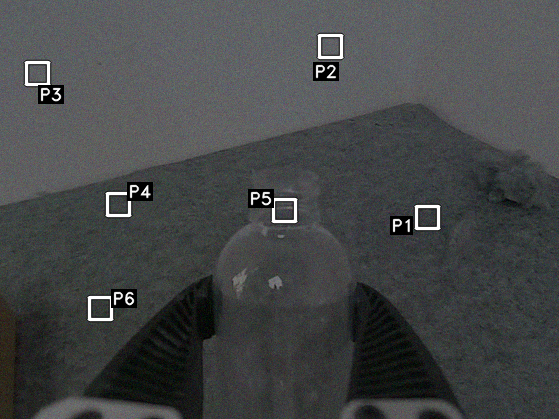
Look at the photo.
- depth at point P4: 16 inches
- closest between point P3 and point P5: Point P5
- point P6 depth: 12 inches
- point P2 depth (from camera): 18 inches
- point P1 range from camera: 15 inches
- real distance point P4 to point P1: 12 inches
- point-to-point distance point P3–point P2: 12 inches
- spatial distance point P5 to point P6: 9 inches
